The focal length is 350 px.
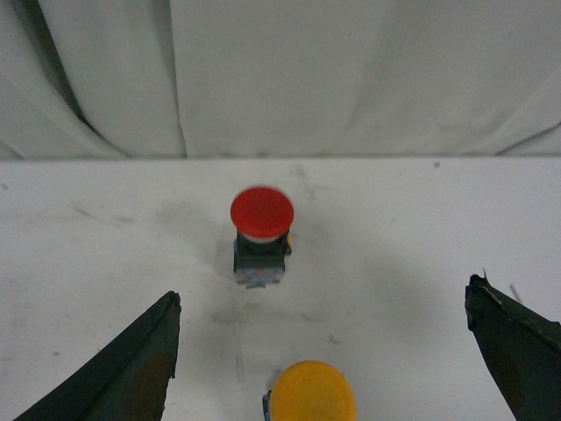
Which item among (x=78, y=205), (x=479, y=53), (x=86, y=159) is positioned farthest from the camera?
(x=86, y=159)

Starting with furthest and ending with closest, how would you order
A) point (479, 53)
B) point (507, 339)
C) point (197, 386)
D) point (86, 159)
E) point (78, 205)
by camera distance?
point (86, 159)
point (78, 205)
point (479, 53)
point (197, 386)
point (507, 339)

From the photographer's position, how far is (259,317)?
24.5 cm

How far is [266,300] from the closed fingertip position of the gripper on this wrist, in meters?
0.158

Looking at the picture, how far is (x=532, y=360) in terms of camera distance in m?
0.077

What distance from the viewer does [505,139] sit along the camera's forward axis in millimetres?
333

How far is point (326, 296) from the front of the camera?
0.258 metres

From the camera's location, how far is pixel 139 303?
0.243 m

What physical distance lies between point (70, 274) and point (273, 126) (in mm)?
190

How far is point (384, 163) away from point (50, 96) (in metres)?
0.282

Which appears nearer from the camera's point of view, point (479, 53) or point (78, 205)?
point (479, 53)

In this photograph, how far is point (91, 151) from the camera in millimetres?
295

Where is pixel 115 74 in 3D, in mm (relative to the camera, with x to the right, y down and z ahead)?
(-108, -91, 224)

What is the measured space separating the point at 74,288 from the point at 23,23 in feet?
0.546

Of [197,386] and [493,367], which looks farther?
[197,386]

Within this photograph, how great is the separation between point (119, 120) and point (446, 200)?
0.291 m

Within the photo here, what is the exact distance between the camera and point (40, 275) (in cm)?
24.7

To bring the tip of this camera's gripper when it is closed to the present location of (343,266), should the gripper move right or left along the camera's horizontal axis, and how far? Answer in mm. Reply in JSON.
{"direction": "right", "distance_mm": 41}

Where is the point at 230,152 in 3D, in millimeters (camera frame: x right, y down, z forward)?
(-46, -57, 318)

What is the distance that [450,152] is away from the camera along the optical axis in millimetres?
347

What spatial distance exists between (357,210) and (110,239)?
20.5cm

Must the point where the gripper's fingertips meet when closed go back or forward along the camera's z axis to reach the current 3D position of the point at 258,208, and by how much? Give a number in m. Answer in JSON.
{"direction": "forward", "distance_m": 0.108}

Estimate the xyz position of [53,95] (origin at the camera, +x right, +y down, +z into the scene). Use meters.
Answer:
(-0.152, -0.080, 0.230)

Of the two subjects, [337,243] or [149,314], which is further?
[337,243]

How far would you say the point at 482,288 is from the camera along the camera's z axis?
95 mm

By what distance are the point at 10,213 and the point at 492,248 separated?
0.400m

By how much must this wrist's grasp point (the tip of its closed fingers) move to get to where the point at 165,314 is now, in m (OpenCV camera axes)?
(-0.037, 0.002, -0.014)
